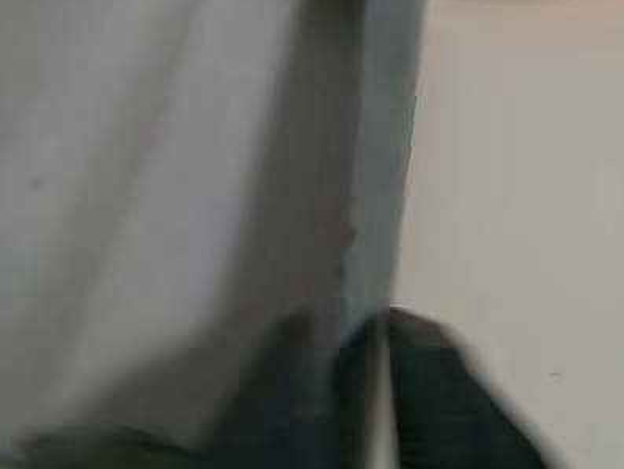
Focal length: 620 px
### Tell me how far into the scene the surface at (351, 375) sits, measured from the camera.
It's 8.2 centimeters away.

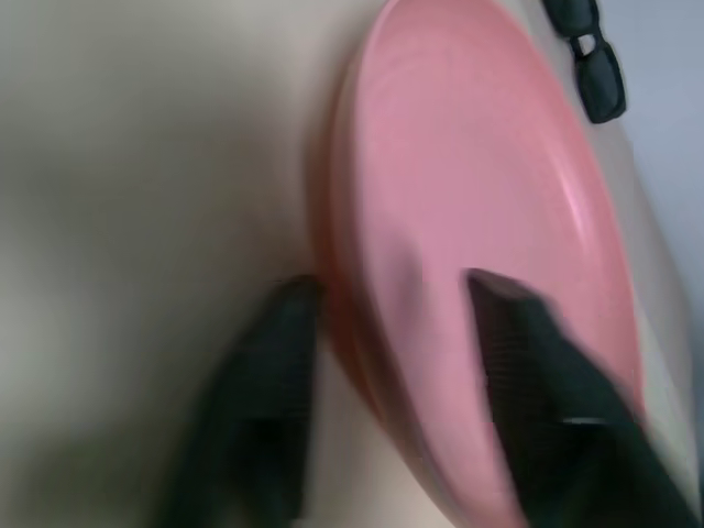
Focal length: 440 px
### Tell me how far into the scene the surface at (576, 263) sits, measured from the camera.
It's 22.6 centimeters away.

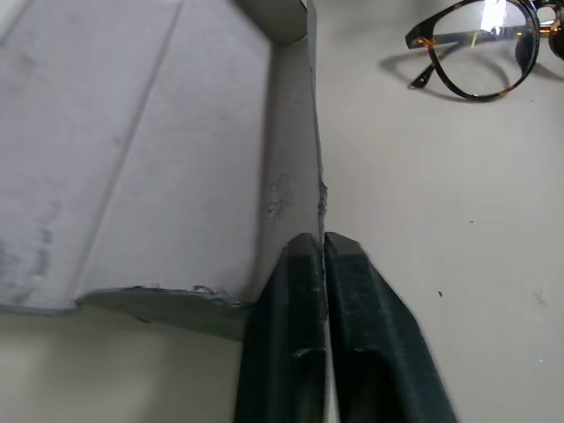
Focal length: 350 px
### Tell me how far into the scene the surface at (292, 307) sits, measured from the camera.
It's 6.4 centimeters away.

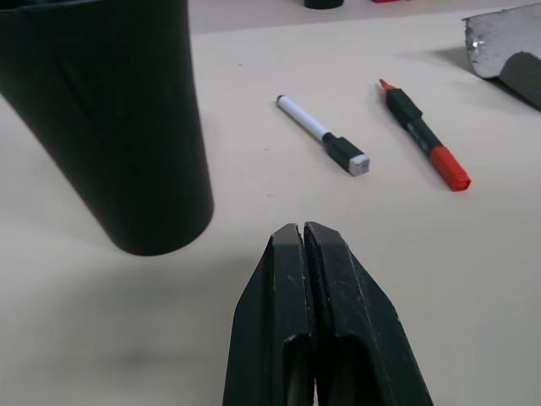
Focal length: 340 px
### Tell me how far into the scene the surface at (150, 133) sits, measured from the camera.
It's 13.1 centimeters away.

